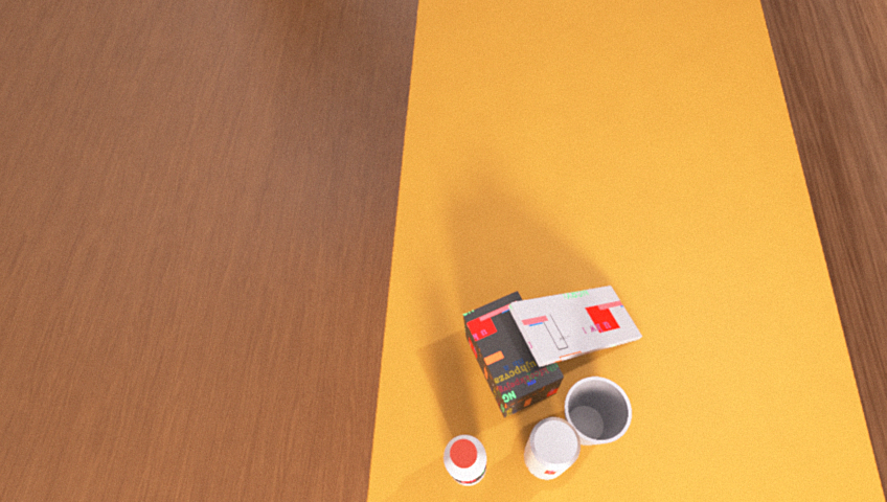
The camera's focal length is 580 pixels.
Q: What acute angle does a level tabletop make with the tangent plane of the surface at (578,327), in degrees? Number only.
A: 35
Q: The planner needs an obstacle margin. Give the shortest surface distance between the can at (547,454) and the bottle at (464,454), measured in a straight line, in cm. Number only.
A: 4.7
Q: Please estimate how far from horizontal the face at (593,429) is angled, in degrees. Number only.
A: 0
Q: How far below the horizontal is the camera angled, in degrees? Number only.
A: 64
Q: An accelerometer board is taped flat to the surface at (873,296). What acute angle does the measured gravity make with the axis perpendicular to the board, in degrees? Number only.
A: 90
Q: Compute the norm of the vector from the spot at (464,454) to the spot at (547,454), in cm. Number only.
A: 8.8
